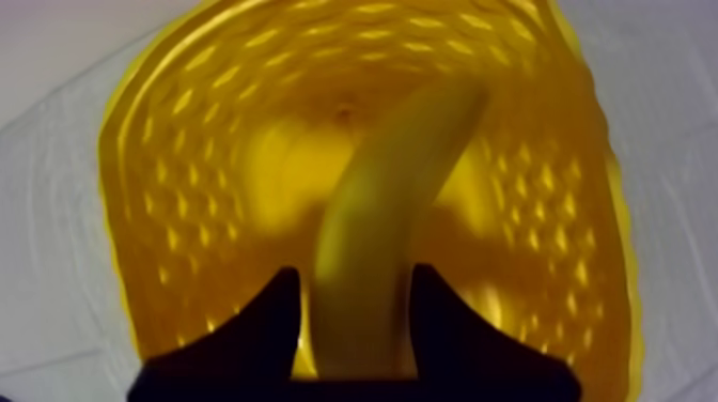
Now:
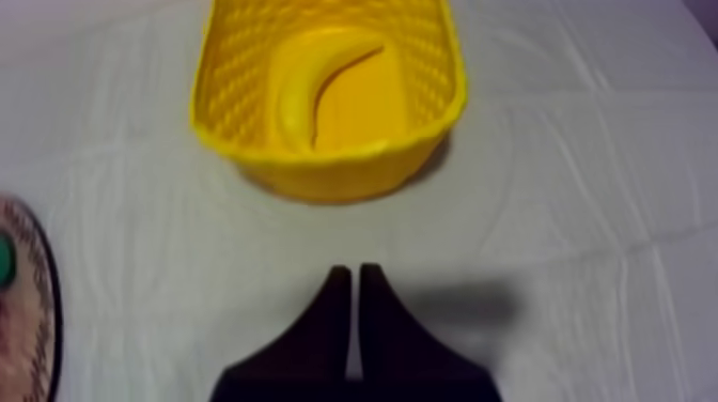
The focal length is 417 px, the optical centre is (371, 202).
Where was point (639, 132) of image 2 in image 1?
out of view
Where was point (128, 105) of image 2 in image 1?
[76, 281]
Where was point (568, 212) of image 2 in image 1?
[694, 336]
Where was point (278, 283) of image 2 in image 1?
out of view
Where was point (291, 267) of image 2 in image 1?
out of view
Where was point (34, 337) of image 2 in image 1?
out of view
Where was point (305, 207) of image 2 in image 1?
out of view
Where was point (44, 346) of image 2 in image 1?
out of view
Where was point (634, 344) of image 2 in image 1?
out of view
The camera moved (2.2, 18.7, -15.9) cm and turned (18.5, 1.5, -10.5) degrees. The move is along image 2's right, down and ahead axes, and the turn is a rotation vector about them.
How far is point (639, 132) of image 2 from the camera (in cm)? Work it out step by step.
Match in image 1: out of view, so can't triangulate
Estimated depth: about 36.4 cm
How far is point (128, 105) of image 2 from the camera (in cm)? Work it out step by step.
Match in image 1: (76, 281)
Lens distortion: too large to triangulate
Estimated depth: about 36.5 cm
